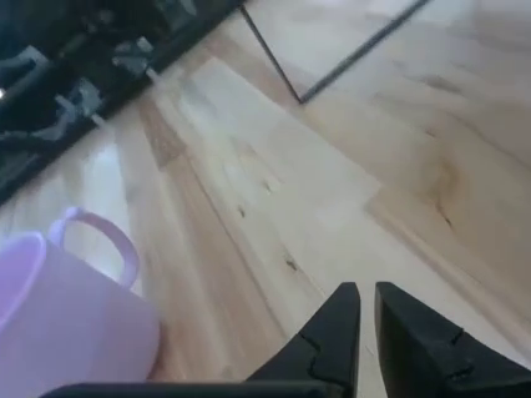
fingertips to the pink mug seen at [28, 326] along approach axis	6 cm
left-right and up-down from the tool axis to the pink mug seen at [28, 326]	left 15 cm and down 5 cm
